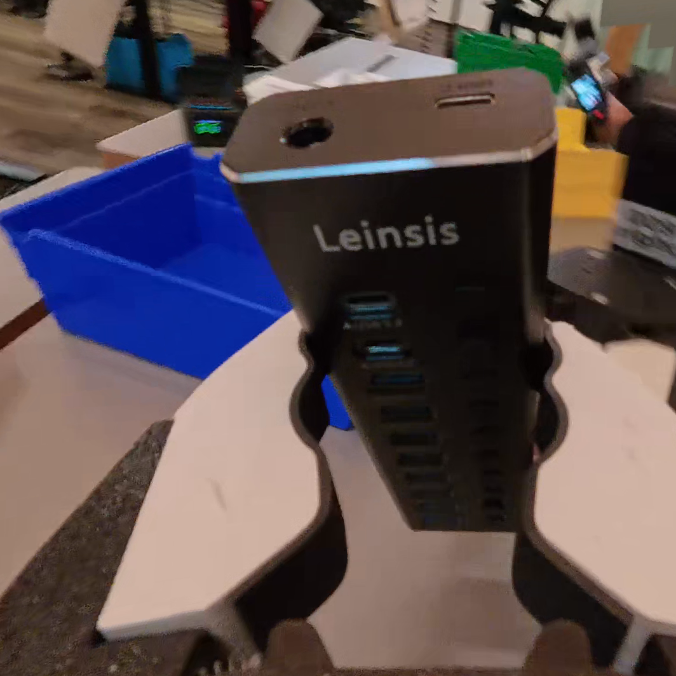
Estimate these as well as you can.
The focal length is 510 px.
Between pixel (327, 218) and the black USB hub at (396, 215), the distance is 0.011 m.
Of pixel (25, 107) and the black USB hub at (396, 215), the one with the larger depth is pixel (25, 107).
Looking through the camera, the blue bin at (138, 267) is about 0.376 m away.
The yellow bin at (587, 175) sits 0.675 m from the camera.
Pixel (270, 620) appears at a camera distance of 0.067 m.
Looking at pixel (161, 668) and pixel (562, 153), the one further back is pixel (562, 153).
